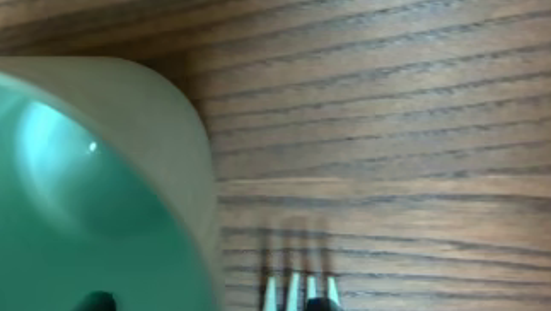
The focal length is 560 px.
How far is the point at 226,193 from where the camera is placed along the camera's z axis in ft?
0.518

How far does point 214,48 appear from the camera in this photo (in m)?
0.146

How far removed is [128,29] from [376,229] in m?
0.088

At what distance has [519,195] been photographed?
158 mm

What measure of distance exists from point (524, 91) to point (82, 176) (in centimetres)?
12.0

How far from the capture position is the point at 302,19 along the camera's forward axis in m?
0.144

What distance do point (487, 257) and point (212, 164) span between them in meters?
0.081

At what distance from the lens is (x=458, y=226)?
0.160 metres

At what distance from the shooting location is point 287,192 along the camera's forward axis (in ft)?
0.517

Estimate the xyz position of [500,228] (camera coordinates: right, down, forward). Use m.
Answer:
(0.061, 0.020, 0.160)

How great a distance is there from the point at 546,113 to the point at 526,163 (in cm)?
1.4

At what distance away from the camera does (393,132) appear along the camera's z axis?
0.153m

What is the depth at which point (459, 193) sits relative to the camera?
0.158 metres

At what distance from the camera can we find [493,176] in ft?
0.513

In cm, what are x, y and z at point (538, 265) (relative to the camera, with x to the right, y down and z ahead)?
(7.2, 3.0, 16.3)

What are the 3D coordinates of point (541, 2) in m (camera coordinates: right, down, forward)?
(0.066, -0.038, 0.143)

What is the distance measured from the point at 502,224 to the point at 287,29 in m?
0.079

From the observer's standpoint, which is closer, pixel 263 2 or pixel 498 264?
pixel 263 2
